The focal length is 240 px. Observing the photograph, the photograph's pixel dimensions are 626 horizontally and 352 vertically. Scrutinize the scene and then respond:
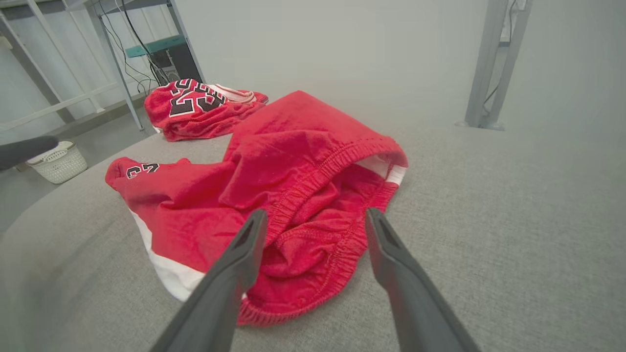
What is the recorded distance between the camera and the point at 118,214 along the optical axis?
273mm

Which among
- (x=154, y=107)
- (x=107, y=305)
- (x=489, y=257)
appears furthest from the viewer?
(x=154, y=107)

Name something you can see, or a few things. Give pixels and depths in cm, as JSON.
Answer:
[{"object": "white basket", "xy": [59, 161], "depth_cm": 101.4}, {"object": "waistband", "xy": [343, 256], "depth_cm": 16.0}]

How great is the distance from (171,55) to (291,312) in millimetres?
1444

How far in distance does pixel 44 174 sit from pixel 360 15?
143.7cm

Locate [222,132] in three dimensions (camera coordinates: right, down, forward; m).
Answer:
(-0.151, -0.071, 0.408)

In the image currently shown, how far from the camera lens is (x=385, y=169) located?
0.748 ft

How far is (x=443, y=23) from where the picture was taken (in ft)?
1.631

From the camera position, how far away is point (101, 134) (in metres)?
1.476

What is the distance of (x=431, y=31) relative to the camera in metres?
0.516

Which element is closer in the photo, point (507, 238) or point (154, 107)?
point (507, 238)

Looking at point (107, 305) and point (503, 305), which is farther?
point (107, 305)

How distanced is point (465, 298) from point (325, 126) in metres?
0.163

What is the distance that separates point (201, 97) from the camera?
406 mm

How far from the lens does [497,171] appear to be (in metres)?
0.237

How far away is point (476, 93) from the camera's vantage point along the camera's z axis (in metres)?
0.542

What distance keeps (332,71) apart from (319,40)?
88 millimetres

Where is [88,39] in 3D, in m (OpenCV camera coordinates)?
(-1.525, -0.924, 1.563)
